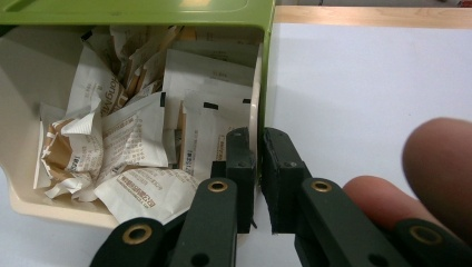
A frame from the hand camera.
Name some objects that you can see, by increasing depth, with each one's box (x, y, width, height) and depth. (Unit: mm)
white paper packet: [41, 93, 63, 108]; 134 mm
white paper packet: [96, 92, 72, 94]; 136 mm
white paper packet: [194, 102, 56, 77]; 136 mm
white paper packet: [180, 85, 72, 90]; 137 mm
white paper packet: [33, 102, 33, 87]; 139 mm

